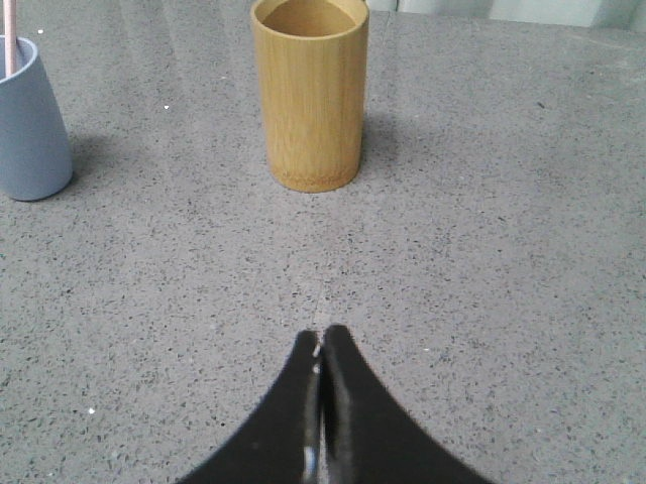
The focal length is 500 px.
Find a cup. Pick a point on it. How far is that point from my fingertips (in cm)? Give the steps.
Where the fingertips would meet: pixel (332, 366), depth ~ 11.7 cm
Cup: pixel (310, 40), depth ~ 30.4 cm
Forward = object depth - fingertip depth = 30.4 - 11.7 = 18.7 cm
Right of the fingertips ~ -0.9 cm
Down from the fingertips ~ -14.8 cm
Distance = sqrt(forward**2 + right**2 + down**2) = sqrt(18.7**2 + (-0.9)**2 + (-14.8)**2) = 23.9 cm
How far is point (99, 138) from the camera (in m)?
0.450
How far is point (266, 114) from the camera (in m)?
0.363
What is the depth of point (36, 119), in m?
0.351
